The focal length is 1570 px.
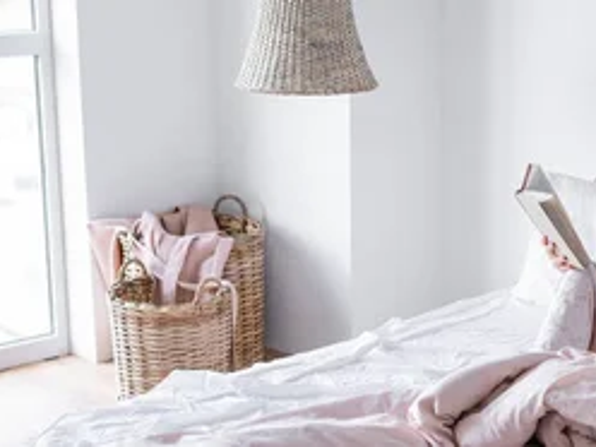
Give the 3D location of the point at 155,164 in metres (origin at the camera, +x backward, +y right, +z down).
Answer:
(-4.49, -0.40, -0.17)

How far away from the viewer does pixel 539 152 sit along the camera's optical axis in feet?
13.2

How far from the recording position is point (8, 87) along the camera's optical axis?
4.40 m

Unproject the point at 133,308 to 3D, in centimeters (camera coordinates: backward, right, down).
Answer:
(-403, -41, 21)

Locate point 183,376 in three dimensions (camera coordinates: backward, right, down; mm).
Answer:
(-3140, -224, 301)

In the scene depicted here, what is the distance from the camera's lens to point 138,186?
176 inches

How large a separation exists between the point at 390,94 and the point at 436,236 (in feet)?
1.52

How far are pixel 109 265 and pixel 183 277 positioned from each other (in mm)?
267

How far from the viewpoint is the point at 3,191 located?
14.6 ft

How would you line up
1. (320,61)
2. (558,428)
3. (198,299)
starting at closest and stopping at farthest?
(558,428)
(320,61)
(198,299)

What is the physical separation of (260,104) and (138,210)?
1.54 feet

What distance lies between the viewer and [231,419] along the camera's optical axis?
286cm

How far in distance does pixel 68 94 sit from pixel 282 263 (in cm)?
75

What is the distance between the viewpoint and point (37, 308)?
461cm

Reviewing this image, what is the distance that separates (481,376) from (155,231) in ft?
5.64

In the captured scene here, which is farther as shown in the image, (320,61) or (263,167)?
(263,167)

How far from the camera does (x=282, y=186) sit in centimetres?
438

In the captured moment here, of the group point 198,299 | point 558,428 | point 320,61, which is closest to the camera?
point 558,428

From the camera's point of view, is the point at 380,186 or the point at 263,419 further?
the point at 380,186

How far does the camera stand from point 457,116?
13.8 ft

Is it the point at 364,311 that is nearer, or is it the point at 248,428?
the point at 248,428

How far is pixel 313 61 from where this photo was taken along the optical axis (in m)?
3.29

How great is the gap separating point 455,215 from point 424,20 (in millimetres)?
546
